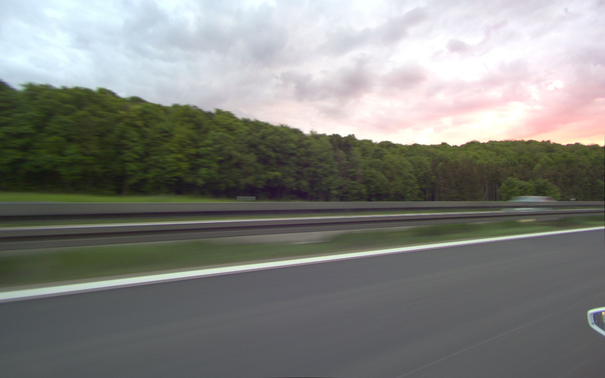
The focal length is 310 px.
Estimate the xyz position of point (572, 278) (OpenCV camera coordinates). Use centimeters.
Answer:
(478, 151, 555)

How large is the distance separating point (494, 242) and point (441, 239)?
1527mm

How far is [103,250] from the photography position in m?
6.48

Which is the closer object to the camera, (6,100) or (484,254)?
(484,254)

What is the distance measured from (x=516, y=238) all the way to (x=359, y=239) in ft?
17.8

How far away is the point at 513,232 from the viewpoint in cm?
1155

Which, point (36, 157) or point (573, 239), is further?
point (36, 157)

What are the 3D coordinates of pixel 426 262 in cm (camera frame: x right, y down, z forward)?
(253, 144, 648)

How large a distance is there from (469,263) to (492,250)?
2.00 meters

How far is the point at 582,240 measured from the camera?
10.1 metres

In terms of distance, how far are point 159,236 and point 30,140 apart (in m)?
97.5

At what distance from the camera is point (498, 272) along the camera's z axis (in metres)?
5.92

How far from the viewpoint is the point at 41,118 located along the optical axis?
79.2 m

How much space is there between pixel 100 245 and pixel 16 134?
3845 inches

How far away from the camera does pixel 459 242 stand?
360 inches

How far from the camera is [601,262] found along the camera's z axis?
694 cm

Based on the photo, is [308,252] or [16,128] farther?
[16,128]

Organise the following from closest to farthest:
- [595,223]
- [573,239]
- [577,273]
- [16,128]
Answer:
[577,273] < [573,239] < [595,223] < [16,128]

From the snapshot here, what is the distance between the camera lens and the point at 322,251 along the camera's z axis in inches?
294

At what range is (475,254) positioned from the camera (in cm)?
747

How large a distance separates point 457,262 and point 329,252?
2772mm

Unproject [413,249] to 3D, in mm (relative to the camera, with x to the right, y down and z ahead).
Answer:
(2772, 1433, 7928)

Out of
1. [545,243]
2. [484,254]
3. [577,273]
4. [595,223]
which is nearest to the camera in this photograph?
[577,273]
